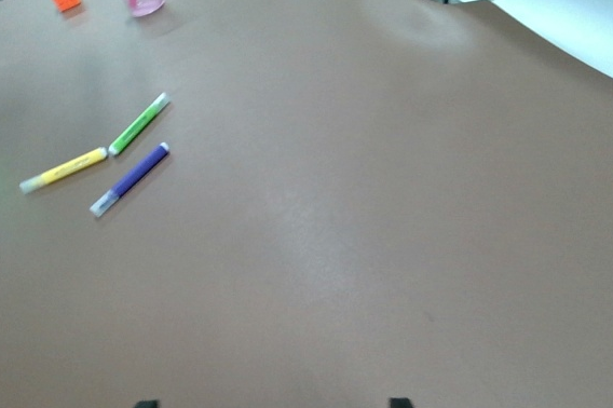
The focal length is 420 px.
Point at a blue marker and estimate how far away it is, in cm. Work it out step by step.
Location: (160, 152)
Edges: (93, 213), (168, 145)
Span in pixels = √((168 − 93)² + (213 − 145)²) = 101 px
True span ≈ 13.3 cm
Distance = focal length × true span ÷ span in pixels = 420 × 13.3 ÷ 101 = 55.3 cm
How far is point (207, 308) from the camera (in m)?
0.395
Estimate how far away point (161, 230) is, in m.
0.477
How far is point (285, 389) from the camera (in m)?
0.330
